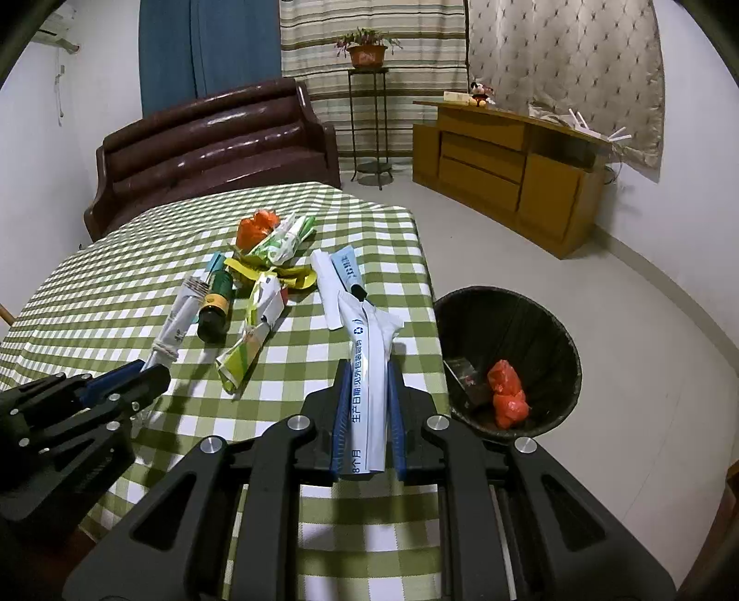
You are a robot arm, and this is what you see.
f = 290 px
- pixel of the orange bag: (507, 389)
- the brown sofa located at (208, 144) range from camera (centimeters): 168
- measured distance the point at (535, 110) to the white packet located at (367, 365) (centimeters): 202
